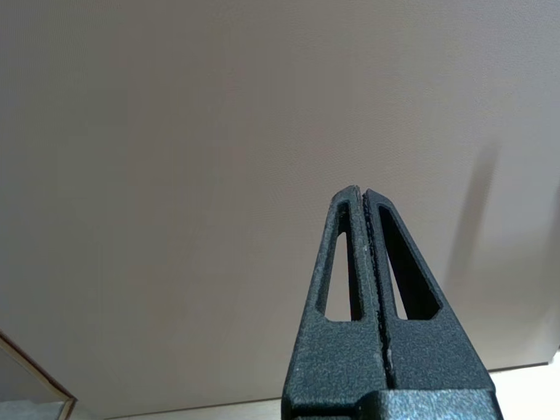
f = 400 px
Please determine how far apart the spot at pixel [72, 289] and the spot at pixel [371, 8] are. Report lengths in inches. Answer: Approximately 20.8 inches
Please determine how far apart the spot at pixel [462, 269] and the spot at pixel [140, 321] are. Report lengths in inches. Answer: Approximately 19.4 inches
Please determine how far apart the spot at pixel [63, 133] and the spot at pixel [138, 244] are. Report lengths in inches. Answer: Approximately 6.4 inches
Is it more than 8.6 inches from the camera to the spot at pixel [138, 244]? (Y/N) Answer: Y
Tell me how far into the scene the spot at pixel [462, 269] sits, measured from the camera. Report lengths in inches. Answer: Approximately 22.2 inches
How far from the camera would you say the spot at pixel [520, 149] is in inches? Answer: Approximately 17.4 inches
